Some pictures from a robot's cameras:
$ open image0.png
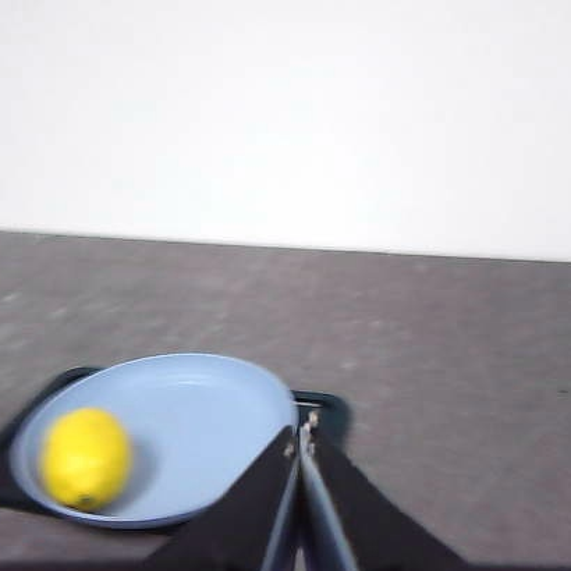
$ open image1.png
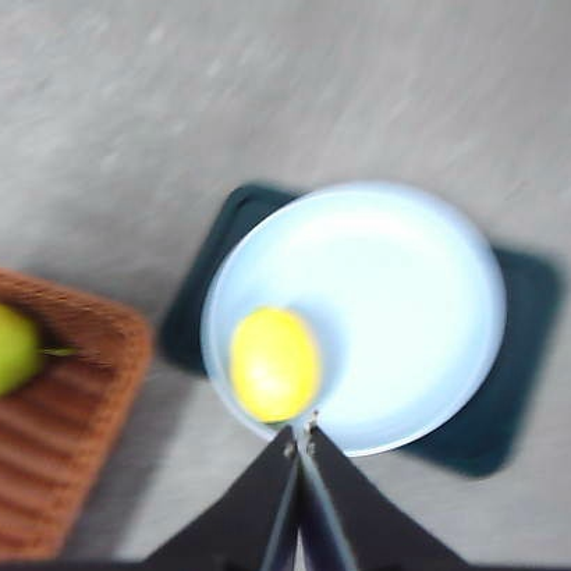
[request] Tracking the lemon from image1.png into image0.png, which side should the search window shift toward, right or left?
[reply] Left.
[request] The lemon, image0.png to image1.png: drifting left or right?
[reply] Right.
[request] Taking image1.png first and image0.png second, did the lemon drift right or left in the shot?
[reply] Left.
